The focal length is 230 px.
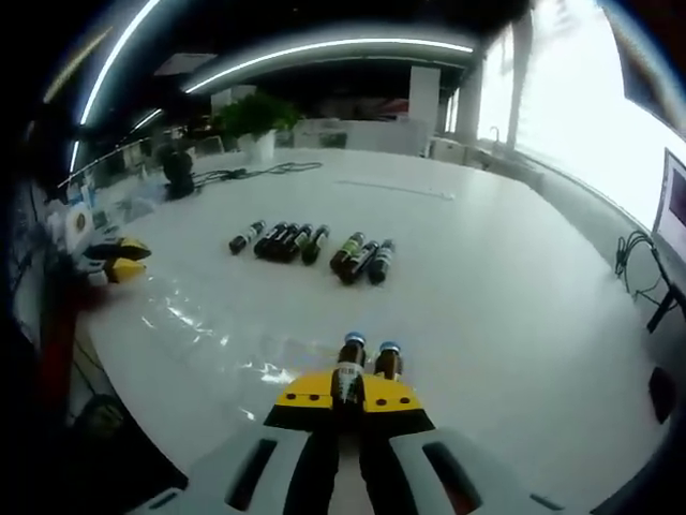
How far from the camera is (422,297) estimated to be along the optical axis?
218 mm

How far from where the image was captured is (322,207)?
0.396 m

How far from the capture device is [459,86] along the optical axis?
3.628 metres

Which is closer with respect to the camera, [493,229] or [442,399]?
[442,399]

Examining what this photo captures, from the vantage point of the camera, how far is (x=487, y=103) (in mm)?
2474

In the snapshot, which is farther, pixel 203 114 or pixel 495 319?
pixel 203 114

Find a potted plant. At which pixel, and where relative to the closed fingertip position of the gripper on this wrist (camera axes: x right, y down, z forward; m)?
(257, 118), offset (-0.390, -0.628, 0.571)

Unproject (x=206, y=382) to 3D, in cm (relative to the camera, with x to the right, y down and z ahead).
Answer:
(-11.3, 9.1, 12.9)

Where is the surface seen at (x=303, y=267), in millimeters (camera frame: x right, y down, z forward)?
(-56, 4, 252)

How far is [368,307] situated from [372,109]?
16.930ft

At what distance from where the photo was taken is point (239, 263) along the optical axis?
25.5 cm

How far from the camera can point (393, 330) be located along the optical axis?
0.604 ft

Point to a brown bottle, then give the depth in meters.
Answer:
(349,370), 0.106 meters

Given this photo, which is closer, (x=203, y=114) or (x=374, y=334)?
(x=374, y=334)

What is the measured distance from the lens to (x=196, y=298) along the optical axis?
7.87 inches

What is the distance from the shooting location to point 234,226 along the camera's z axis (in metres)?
0.334

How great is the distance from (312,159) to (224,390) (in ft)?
2.814

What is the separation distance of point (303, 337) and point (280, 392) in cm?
5.2

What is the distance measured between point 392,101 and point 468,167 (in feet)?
14.219
